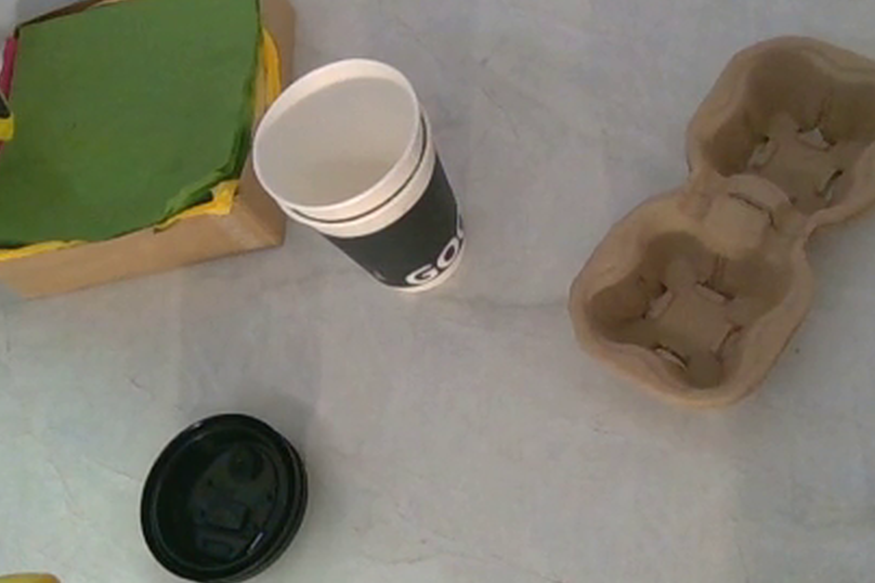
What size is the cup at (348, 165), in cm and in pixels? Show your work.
Physical size ≈ 12.7 cm
Opposite edges: (314, 72), (394, 287)
Size in the image = sqrt((394 - 314)^2 + (287 - 72)^2) = 229 px
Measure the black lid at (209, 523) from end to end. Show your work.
Physical size ≈ 8.9 cm
Opposite edges: (178, 576), (268, 427)
Size in the image = sqrt((268 - 178)^2 + (576 - 427)^2) = 174 px
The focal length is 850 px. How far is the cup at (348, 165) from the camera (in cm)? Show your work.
Distance from the camera = focal length * physical size / size in the image = 850 * 12.7 / 229 = 47.1 cm
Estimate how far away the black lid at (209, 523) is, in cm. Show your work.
Distance from the camera = focal length * physical size / size in the image = 850 * 8.9 / 174 = 43.5 cm
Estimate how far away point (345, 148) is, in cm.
44.8
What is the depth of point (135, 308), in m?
0.568
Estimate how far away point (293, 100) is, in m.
0.440
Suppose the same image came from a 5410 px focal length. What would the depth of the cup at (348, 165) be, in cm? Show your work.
Distance from the camera = focal length * physical size / size in the image = 5410 * 12.7 / 229 = 300.0 cm
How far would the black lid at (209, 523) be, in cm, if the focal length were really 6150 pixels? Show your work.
Distance from the camera = focal length * physical size / size in the image = 6150 * 8.9 / 174 = 314.6 cm
